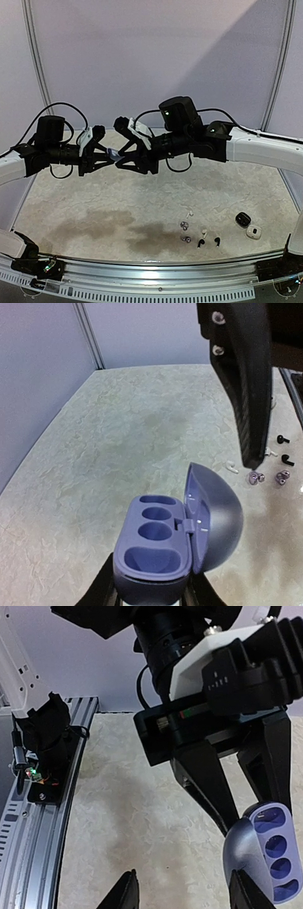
How far would my fingertips travel in a straight line to get to the blue case at x=272, y=856?
A) 57 millimeters B) 196 millimeters C) 106 millimeters D) 361 millimeters
A)
